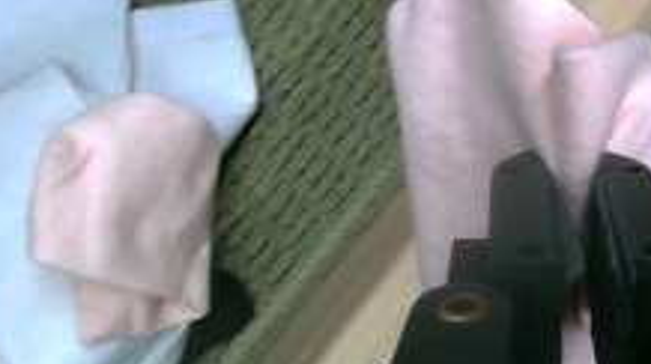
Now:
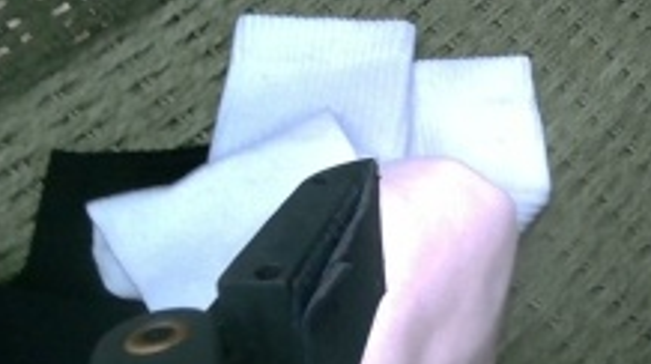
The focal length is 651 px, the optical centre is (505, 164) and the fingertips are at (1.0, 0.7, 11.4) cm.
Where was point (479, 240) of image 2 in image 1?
[173, 149]
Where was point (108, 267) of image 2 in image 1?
out of view
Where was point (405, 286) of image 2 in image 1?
[112, 187]
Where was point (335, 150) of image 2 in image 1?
[63, 94]
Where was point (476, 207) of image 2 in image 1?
[169, 127]
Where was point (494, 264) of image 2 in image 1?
[192, 164]
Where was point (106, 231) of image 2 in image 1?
out of view
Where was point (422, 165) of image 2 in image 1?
[127, 99]
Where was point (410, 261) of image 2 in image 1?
[114, 170]
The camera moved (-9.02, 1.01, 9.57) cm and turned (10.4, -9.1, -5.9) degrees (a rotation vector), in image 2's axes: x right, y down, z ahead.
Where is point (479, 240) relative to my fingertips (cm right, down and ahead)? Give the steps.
Same point in image 1: (173, 149)
Lens distortion: small
Without the rotation = (173, 149) rotated by (-10.4, 9.1, 5.9) degrees = (290, 238)
Shift in x = 290 - 479 = -189 px
Pixels from centre = 290 - 505 = -215 px
Depth = (focal length · move right - pixels from centre · move ahead) / shift = (651 · (-9.02) - (-215) · 9.57) / (-189) = (-5872.02 - (-2057.55)) / (-189) = -3814.47 / (-189) = 20.2 cm
Right of the camera = (x - centre x) · depth / focal length = (479 - 505) · 20.2 / 651 = -0.8 cm
Down from the camera = (y - centre y) · depth / focal length = (240 - 164) · 20.2 / 651 = 2.4 cm
Offset = (right, down, depth) - fingertips = (-0.8, 2.4, 20.2) - (1.0, 0.7, 11.4) = (-1.8, 1.7, 8.8) cm
Is that point where the fingertips would close? no
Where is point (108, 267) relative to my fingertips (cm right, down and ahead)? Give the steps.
Same point in image 1: out of view, so can't triangulate
Estimated depth ≈ 20.9 cm
Right of the camera ≈ -12.9 cm
Down from the camera ≈ 3.3 cm
Offset = (right, down, depth) - fingertips = (-12.9, 3.3, 20.9) - (1.0, 0.7, 11.4) = (-13.9, 2.6, 9.5) cm
Is that point where the fingertips would close? no
